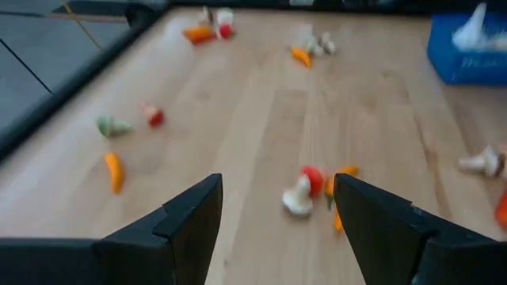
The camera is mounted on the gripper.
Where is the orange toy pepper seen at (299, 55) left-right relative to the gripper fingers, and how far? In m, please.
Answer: 0.062 m to the right
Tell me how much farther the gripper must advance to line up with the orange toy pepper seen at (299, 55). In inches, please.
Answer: 14.1 in
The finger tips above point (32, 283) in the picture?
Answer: yes
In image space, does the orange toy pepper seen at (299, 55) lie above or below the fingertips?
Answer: above
